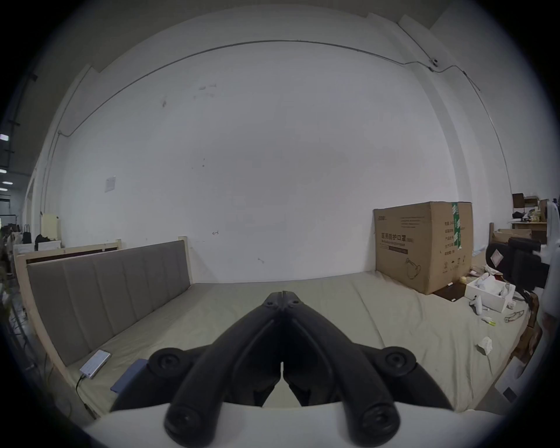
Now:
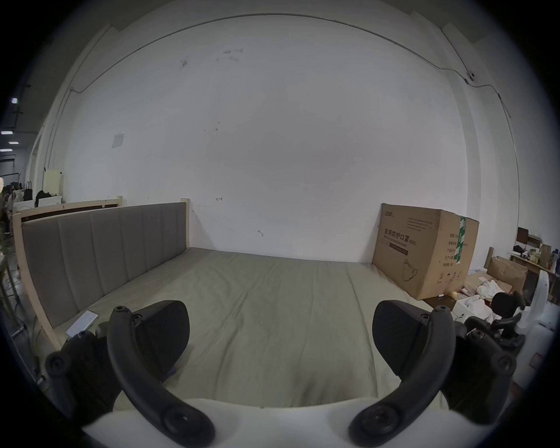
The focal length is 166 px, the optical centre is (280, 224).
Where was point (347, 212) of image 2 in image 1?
[341, 225]
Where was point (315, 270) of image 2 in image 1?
[320, 287]
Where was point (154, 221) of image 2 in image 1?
[155, 261]
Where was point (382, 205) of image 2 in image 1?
[374, 211]
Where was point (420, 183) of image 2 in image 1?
[407, 181]
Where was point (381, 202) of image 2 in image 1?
[372, 209]
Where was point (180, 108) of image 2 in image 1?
[167, 148]
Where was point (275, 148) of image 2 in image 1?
[261, 176]
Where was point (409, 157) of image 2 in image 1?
[391, 158]
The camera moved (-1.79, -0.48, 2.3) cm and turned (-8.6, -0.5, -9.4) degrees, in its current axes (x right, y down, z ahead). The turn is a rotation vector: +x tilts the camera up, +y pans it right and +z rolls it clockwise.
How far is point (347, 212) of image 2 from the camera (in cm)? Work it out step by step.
In image 1: (341, 225)
Lens distortion: small
With the camera's turn undone = (341, 225) rotated by (8.6, 0.5, 9.4) degrees = (344, 210)
Disparity in x = 344 - 347 = -3 px, too small to triangulate
Depth ≈ 116.6 cm
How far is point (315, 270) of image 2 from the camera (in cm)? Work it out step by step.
In image 1: (320, 287)
Lens distortion: small
With the camera's turn undone = (320, 287) rotated by (8.6, 0.5, 9.4) degrees = (311, 265)
Disparity in y = 265 - 270 = -5 px, too small to triangulate
Depth ≈ 101.6 cm
